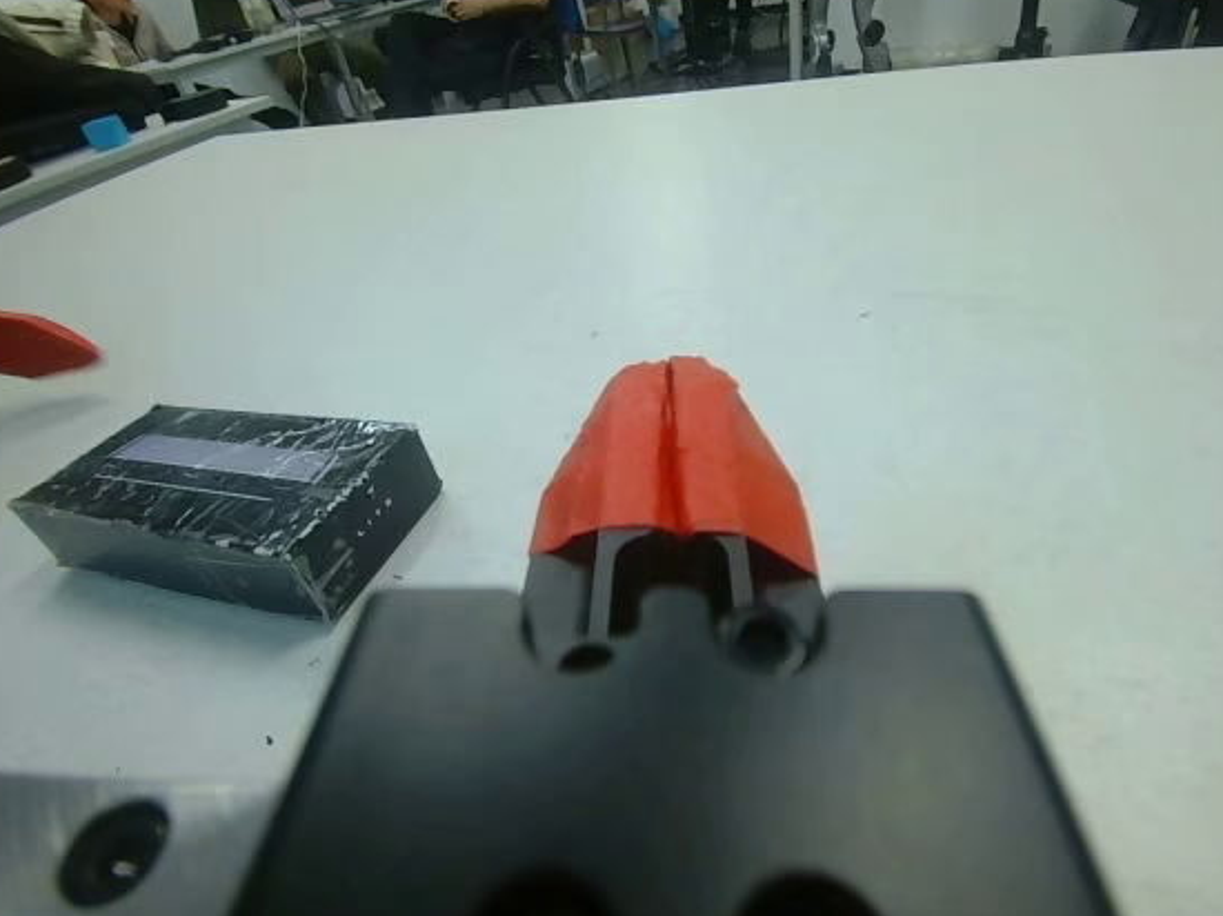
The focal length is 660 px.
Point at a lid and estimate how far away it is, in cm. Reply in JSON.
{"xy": [232, 501], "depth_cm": 18.3}
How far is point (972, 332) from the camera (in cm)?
23.6
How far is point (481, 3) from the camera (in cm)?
212.3
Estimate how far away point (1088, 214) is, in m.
0.294
